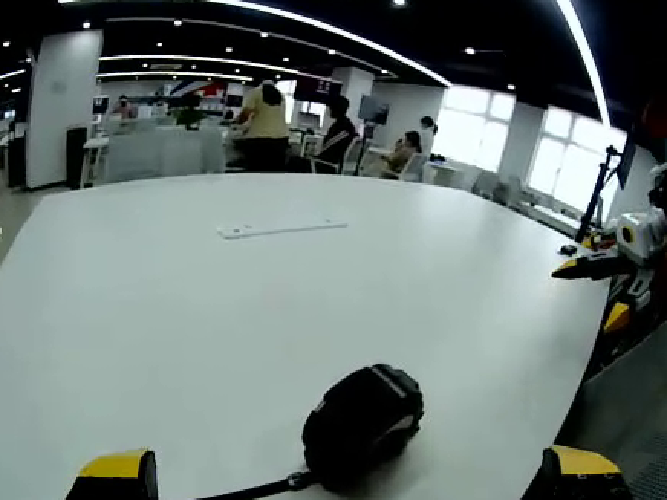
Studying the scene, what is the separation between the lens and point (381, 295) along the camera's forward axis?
0.458 meters

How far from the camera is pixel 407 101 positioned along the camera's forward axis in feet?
22.013

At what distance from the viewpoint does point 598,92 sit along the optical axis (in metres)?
2.877

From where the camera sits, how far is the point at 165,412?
222 millimetres

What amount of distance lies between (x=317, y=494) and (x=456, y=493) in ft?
0.361

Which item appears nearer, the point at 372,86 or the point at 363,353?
the point at 363,353

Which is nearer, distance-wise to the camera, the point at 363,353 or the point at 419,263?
the point at 363,353

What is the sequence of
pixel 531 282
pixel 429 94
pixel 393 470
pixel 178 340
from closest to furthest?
pixel 393 470, pixel 178 340, pixel 531 282, pixel 429 94

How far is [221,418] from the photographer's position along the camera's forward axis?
230 mm

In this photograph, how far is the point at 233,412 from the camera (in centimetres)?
23.8

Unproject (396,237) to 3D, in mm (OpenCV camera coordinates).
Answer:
(138, -28, 703)

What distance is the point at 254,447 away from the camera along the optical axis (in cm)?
21.0

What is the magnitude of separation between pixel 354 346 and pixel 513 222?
1128mm

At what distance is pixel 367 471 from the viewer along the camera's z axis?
0.664 ft

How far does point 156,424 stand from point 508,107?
6.583 m

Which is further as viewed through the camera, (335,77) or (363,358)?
(335,77)

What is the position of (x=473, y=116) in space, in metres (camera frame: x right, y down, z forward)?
(2.680, -2.755, 5.661)

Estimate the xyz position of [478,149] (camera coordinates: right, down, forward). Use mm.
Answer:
(2740, -2061, 5677)

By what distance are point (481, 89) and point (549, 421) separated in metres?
6.800

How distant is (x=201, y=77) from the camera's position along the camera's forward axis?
6279mm

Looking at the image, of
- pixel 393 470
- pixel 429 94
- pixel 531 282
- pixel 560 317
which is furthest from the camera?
pixel 429 94

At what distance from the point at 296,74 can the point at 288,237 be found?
24.321 feet

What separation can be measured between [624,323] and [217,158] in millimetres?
1327
